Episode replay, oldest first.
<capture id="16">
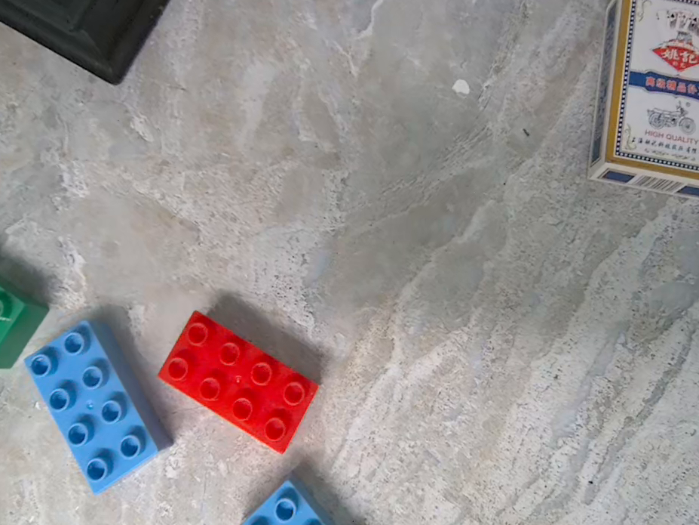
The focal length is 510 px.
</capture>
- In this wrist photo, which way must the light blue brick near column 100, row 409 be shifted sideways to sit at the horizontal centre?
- right
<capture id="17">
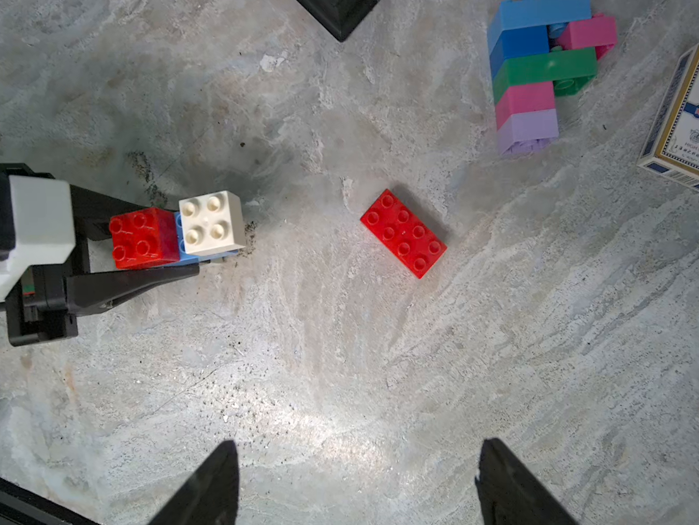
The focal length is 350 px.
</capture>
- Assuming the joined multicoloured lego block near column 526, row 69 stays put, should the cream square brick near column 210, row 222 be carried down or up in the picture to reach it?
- up
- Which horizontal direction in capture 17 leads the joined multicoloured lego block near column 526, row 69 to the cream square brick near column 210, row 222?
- left
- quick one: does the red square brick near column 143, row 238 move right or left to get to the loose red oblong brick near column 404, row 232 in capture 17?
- right
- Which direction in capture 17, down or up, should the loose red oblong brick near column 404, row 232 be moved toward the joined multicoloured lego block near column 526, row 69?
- up
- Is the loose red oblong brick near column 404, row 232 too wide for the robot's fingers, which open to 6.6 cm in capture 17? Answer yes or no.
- no
